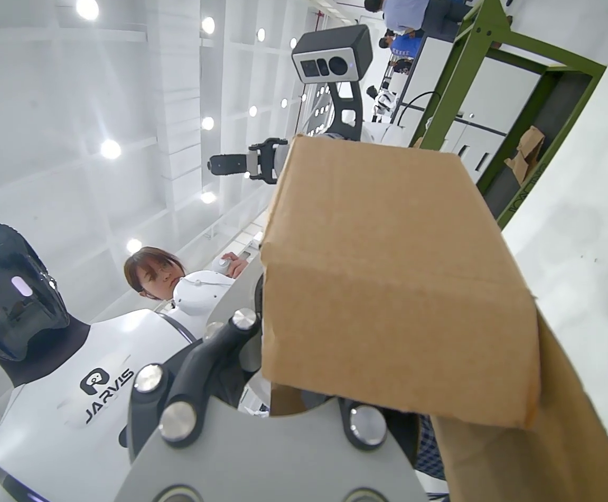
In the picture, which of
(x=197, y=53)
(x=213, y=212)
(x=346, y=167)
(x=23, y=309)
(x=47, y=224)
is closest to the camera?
(x=346, y=167)

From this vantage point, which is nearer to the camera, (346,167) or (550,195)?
(346,167)

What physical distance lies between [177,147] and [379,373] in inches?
184.29

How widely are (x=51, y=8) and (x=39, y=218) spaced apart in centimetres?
227.0

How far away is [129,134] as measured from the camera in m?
3.291

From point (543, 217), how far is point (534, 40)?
0.425 meters

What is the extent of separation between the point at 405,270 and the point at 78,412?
15.66 inches

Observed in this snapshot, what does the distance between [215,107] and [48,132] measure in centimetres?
242.9

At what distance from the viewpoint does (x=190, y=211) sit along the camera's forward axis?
4617 mm

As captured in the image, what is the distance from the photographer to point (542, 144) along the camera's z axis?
2.258ft

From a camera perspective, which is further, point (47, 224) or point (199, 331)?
point (47, 224)

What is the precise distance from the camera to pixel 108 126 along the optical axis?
119.22 inches

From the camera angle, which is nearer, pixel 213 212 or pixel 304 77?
pixel 304 77

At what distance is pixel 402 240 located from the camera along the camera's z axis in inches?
3.17

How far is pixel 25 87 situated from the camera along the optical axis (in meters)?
2.130

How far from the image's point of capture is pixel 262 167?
270 mm

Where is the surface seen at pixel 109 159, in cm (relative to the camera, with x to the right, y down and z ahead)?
(-268.2, -126.3, 317.9)

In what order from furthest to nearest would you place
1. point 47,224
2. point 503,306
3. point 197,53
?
point 197,53
point 47,224
point 503,306

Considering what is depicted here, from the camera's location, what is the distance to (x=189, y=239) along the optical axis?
15.898 ft

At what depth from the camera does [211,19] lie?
3.590 metres

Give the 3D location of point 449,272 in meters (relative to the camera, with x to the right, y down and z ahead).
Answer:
(0.041, 0.006, 0.073)

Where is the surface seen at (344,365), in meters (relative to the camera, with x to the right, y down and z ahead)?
(0.010, 0.030, 0.068)

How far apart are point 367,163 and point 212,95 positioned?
16.383 ft
